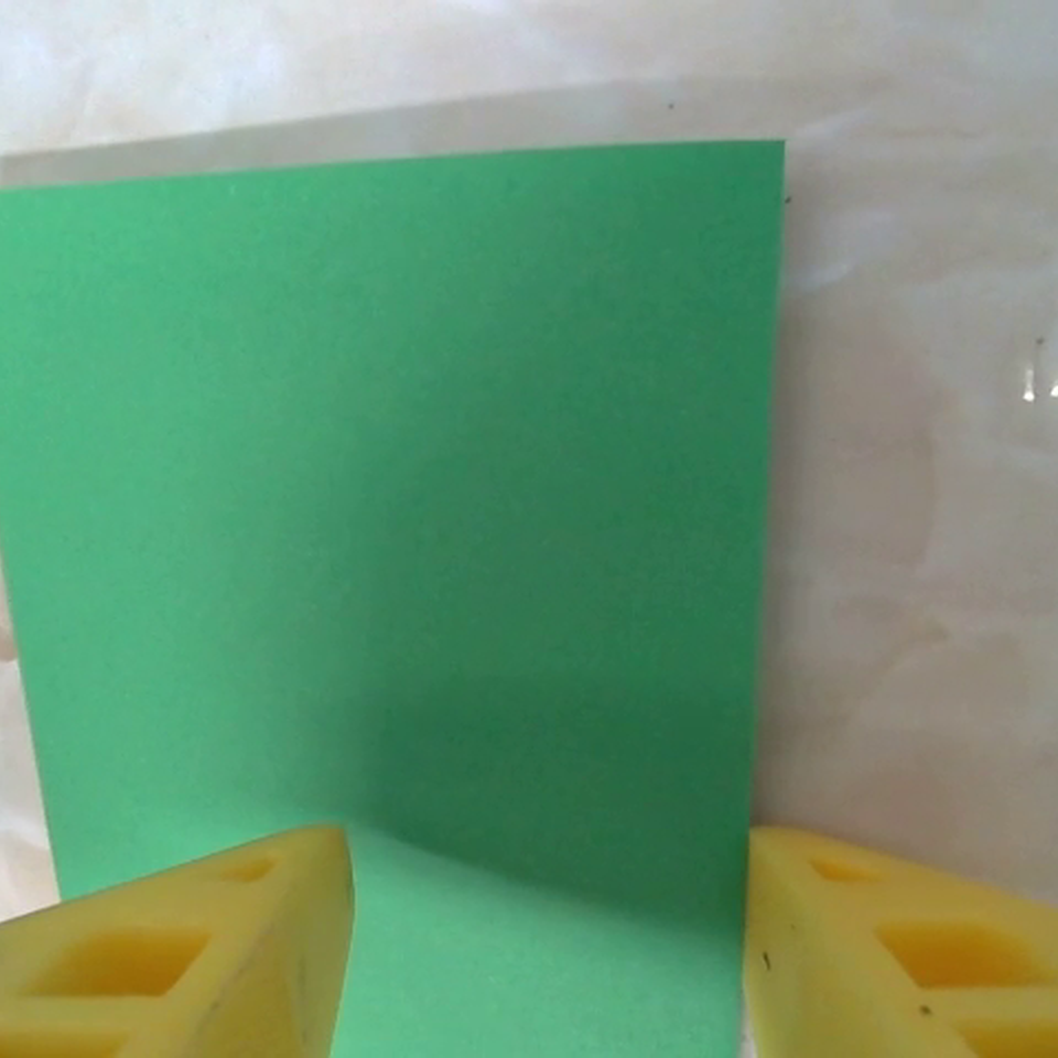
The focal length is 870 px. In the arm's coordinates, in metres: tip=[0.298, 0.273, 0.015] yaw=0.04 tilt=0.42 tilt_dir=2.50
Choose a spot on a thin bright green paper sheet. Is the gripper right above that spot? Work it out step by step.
Thin bright green paper sheet: pixel (378, 452)
Where the gripper would land: (558, 843)
Gap right in the image ≈ -0.019 m
Gap up in the image ≈ 0.044 m
Image right, in the arm's axes = (cos(yaw), sin(yaw)) = (cos(0.04), sin(0.04)) = (0.999, 0.040)
Image up, in the arm's axes = (-sin(yaw), cos(yaw)) = (-0.040, 0.999)
Move = gap right × image right + gap up × image up = -0.019 × (0.999, 0.040) + 0.044 × (-0.040, 0.999) = (-0.021, 0.043) m
Target = tip + move = (0.298, 0.273) + (-0.021, 0.043) = (0.277, 0.316) m
Length of the move = √((-0.021)² + 0.043²) = 0.048 m
Lined up (within 0.02 m)? 0.048 ≥ 0.02, so no
